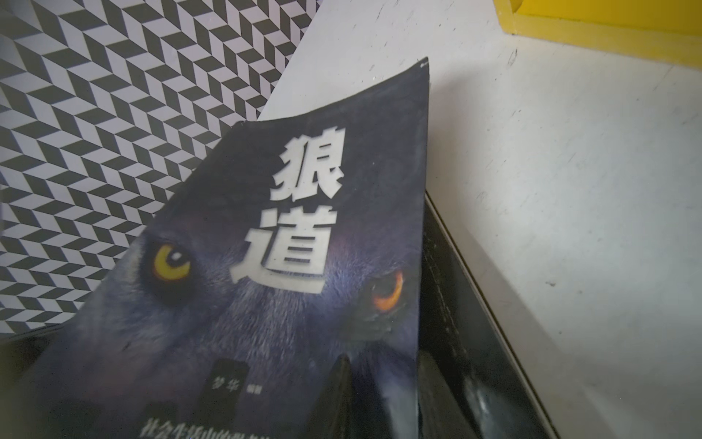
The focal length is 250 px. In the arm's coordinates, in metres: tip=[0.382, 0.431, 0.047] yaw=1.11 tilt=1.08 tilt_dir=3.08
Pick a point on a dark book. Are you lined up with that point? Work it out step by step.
Dark book: at (265, 323)
Where the gripper would land if it went straight down: (406, 365)
Gap right in the image ~ -0.045 m
Gap up in the image ~ 0.016 m
Image right, in the arm's axes = (cos(yaw), sin(yaw)) = (cos(1.11), sin(1.11)) = (0.445, 0.896)
Image up, in the arm's axes = (-sin(yaw), cos(yaw)) = (-0.896, 0.445)
Move = gap right * image right + gap up * image up = -0.045 * (0.445, 0.896) + 0.016 * (-0.896, 0.445) = (-0.034, -0.033) m
Target = tip + move = (0.382, 0.431) + (-0.034, -0.033) = (0.348, 0.398) m
Distance to move = sqrt((-0.034)**2 + (-0.033)**2) = 0.047 m
Lined up (within 0.02 m)? 0.047 >= 0.02, so no
